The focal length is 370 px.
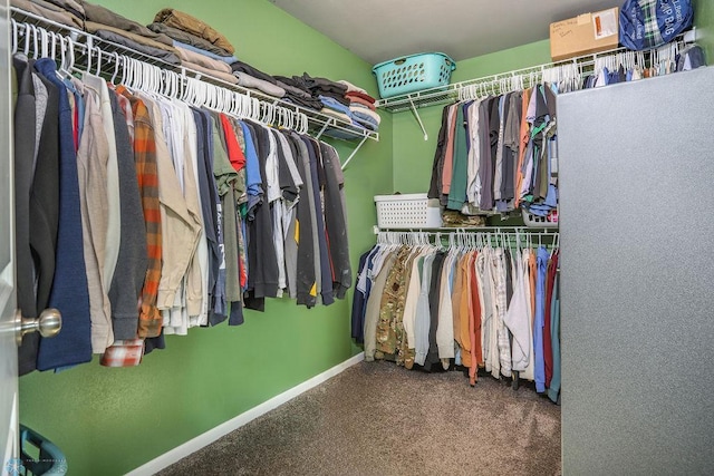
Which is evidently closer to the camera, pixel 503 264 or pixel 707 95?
pixel 707 95

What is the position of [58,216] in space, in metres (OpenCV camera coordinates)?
(-0.72, -0.05, 0.90)

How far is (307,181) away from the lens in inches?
66.7

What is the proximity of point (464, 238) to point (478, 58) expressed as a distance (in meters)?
1.43

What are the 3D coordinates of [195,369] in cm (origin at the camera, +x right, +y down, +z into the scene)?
(-79, 64, 181)

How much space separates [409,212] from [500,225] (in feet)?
2.29

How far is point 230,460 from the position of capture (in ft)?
5.67

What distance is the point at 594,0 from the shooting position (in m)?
2.19

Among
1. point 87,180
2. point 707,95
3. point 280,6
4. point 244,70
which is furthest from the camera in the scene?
point 280,6

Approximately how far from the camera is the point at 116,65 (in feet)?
4.14

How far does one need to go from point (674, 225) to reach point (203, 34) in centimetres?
174

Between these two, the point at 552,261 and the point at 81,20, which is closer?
the point at 81,20

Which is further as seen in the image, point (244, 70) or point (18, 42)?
point (244, 70)

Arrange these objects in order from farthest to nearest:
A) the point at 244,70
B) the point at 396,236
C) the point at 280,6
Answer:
1. the point at 396,236
2. the point at 280,6
3. the point at 244,70

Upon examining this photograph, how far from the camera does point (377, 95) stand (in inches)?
124

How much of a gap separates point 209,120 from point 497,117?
5.81 feet

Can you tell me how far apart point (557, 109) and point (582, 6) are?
6.21ft

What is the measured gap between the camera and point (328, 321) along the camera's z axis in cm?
269

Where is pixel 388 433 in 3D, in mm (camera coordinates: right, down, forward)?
(166, 1020, 1939)

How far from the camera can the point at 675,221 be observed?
0.81 meters

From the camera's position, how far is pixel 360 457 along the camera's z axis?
175cm

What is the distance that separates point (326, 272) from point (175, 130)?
838 millimetres

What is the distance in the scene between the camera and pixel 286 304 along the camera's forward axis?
233 centimetres
